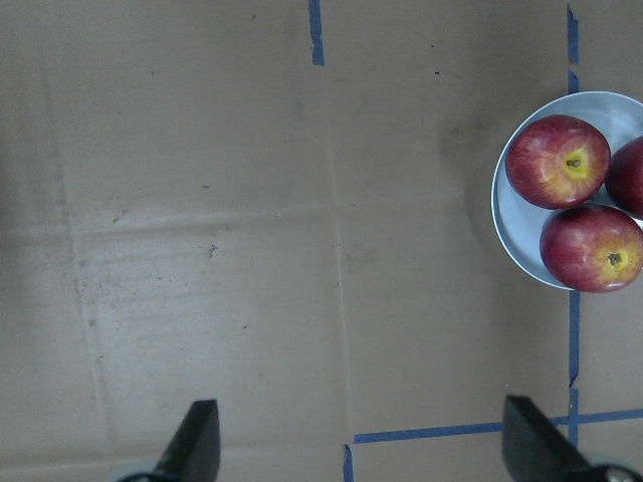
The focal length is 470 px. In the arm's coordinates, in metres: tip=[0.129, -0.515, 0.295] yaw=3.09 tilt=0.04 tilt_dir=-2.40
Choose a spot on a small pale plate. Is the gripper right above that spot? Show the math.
Small pale plate: at (615, 114)
Going straight down, the gripper lands at: (330, 279)
Offset right in the picture ≈ 0.265 m
Offset up in the picture ≈ 0.147 m
Picture right, in the arm's axes = (cos(yaw), sin(yaw)) = (cos(3.09), sin(3.09)) = (-0.999, 0.052)
Picture up, in the arm's axes = (-sin(yaw), cos(yaw)) = (-0.052, -0.999)
Move = offset right × picture right + offset up × picture up = 0.265 × (-0.999, 0.052) + 0.147 × (-0.052, -0.999) = (-0.272, -0.133) m
Target = tip + move = (0.129, -0.515) + (-0.272, -0.133) = (-0.143, -0.648) m
Distance to move = √((-0.272)² + (-0.133)²) = 0.303 m
Lined up (within 0.02 m)? 0.303 ≥ 0.02, so no
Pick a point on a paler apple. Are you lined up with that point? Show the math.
Paler apple: at (557, 165)
Going straight down, the gripper lands at: (330, 279)
Offset right in the picture ≈ 0.180 m
Offset up in the picture ≈ 0.098 m
Picture right, in the arm's axes = (cos(yaw), sin(yaw)) = (cos(3.09), sin(3.09)) = (-0.999, 0.052)
Picture up, in the arm's axes = (-sin(yaw), cos(yaw)) = (-0.052, -0.999)
Move = offset right × picture right + offset up × picture up = 0.180 × (-0.999, 0.052) + 0.098 × (-0.052, -0.999) = (-0.185, -0.089) m
Target = tip + move = (0.129, -0.515) + (-0.185, -0.089) = (-0.056, -0.604) m
Distance to move = √((-0.185)² + (-0.089)²) = 0.205 m
Lined up (within 0.02 m)? 0.205 ≥ 0.02, so no
